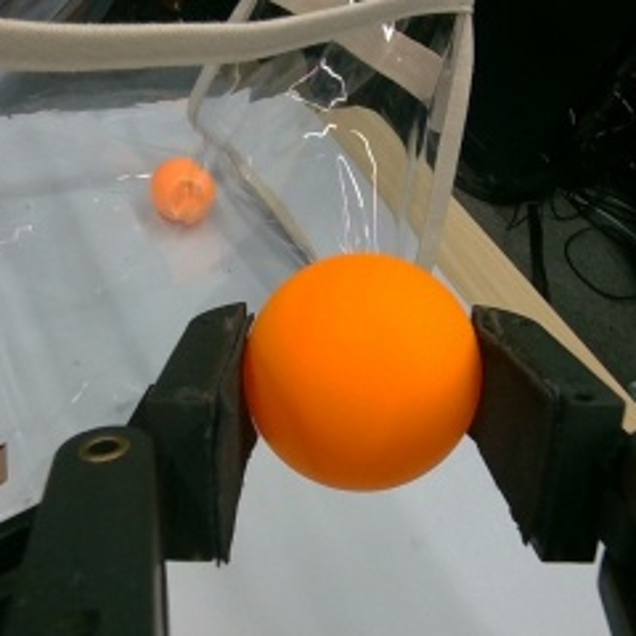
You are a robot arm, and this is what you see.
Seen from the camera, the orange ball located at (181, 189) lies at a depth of 0.375 meters.
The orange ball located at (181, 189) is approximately 0.042 meters in width.
